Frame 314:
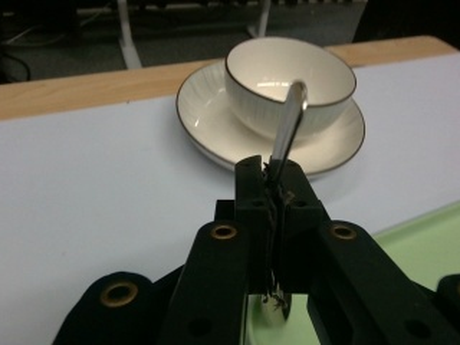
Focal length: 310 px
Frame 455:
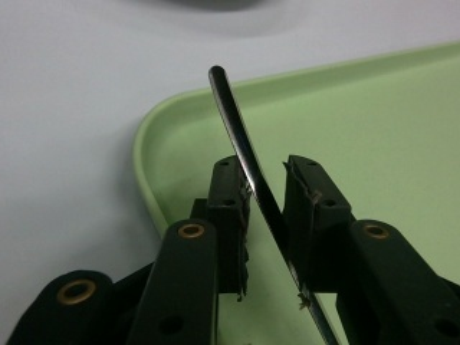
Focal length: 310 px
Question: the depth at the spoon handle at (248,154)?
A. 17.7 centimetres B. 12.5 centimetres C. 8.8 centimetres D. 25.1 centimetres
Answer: C

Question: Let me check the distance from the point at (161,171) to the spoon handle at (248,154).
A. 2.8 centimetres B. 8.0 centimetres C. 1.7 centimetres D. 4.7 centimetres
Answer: D

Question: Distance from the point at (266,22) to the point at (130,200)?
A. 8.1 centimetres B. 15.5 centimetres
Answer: B

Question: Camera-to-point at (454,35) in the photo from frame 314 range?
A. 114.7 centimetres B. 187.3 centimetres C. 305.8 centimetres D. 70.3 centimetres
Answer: A

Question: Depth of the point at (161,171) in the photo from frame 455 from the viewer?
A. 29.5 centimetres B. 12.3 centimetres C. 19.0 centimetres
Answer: B

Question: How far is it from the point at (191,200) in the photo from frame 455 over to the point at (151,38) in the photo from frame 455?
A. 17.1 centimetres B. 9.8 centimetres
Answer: B

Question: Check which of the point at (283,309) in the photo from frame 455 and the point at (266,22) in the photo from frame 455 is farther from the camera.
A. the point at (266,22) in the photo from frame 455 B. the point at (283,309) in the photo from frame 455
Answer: A

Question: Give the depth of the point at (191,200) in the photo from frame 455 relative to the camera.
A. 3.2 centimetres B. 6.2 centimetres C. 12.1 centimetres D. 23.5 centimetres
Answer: C

